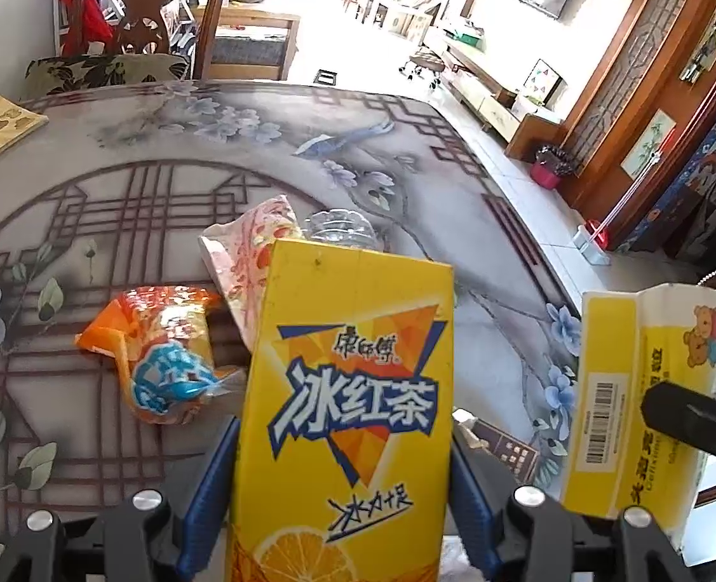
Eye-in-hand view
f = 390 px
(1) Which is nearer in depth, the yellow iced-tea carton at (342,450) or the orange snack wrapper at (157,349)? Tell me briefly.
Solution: Should be the yellow iced-tea carton.
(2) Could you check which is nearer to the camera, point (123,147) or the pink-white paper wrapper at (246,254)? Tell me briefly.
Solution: The pink-white paper wrapper at (246,254) is nearer.
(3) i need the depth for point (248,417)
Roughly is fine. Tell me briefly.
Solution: 0.1 m.
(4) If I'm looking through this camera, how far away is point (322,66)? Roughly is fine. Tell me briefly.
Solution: 2.6 m.
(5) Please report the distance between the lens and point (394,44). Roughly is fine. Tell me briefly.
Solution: 3.6 m or so.
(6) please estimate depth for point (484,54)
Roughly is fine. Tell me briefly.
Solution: Estimated at 3.0 m.
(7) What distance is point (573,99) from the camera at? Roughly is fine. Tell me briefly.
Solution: I'd say 2.2 m.
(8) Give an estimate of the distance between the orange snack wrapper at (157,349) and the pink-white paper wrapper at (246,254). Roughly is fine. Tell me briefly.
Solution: roughly 0.1 m
